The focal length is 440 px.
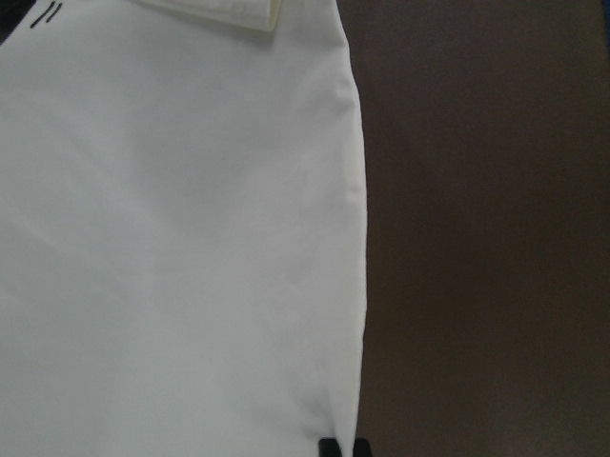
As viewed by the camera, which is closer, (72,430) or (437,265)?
(437,265)

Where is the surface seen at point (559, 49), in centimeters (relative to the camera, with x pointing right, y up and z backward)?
(11.9, 8.4, -20.6)

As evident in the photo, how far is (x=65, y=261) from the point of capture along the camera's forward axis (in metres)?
0.253

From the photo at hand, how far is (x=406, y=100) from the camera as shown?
21.8 centimetres

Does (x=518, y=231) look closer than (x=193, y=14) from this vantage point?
Yes

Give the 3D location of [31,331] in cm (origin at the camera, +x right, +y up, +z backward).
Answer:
(-15.8, -6.1, -25.4)

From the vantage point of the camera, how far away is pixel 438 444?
0.219 metres

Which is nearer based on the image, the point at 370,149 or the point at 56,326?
the point at 370,149

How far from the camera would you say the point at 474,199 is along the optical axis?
21.4 centimetres

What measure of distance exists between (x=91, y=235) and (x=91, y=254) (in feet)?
0.036

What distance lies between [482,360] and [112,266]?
202 mm

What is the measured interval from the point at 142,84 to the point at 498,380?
0.789 feet

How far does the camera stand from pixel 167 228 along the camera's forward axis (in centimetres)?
24.3

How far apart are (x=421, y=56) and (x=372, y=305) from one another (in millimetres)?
126

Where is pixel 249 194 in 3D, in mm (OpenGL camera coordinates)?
(-30, 17, -234)

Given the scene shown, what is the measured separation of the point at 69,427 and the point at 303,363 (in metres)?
0.144

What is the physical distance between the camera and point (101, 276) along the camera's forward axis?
0.249 metres

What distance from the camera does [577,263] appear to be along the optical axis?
20.7 cm

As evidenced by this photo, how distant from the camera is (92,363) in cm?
24.9

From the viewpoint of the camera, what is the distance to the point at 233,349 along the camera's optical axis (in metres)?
0.236

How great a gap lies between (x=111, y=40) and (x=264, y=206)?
0.410 ft
